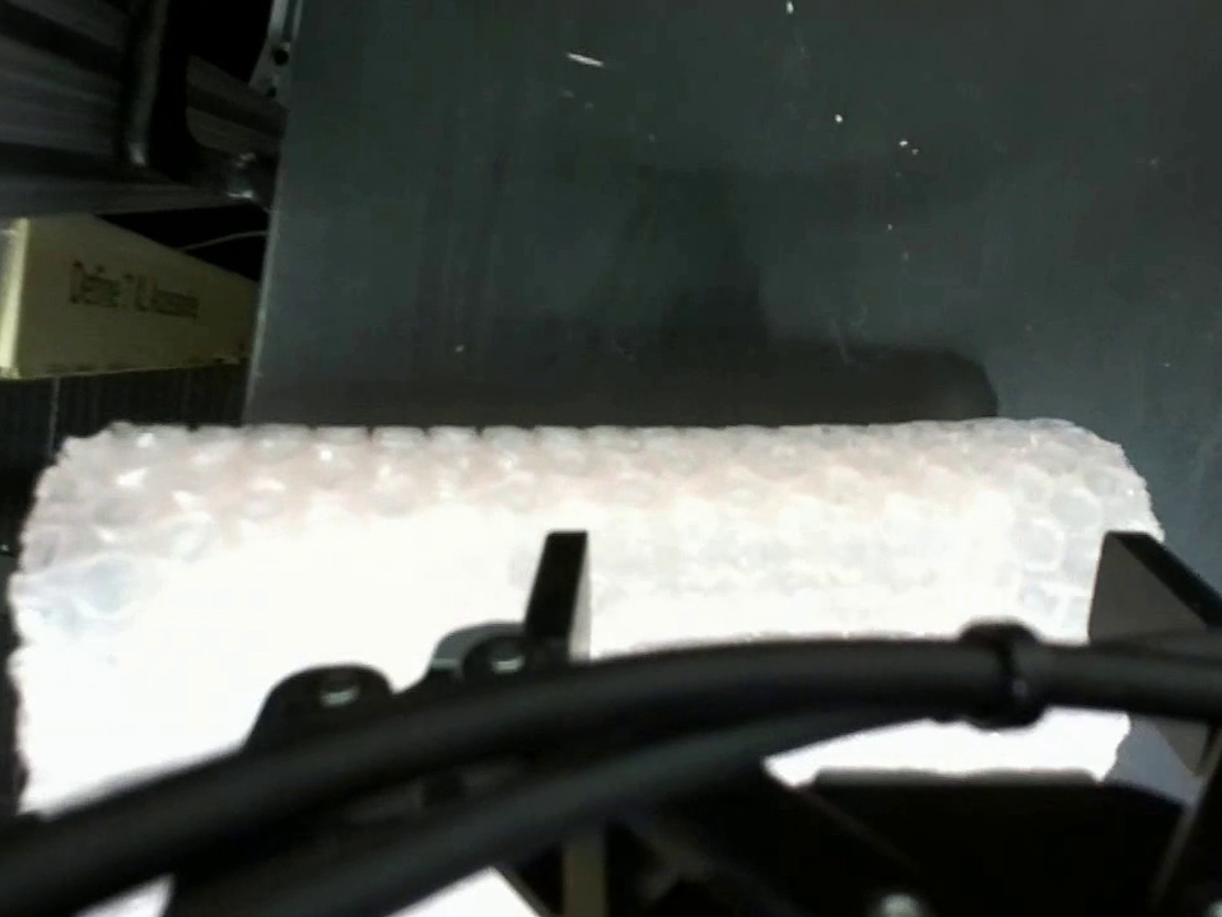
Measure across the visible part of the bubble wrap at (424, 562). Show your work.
True size: about 21.2 cm
Endpoints: (18, 630), (1118, 448)
Size in the image = sqrt((1118 - 18)^2 + (630 - 448)^2) = 1115 px
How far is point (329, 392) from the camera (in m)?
0.21
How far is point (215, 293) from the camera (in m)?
0.48
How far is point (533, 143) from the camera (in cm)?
20.7
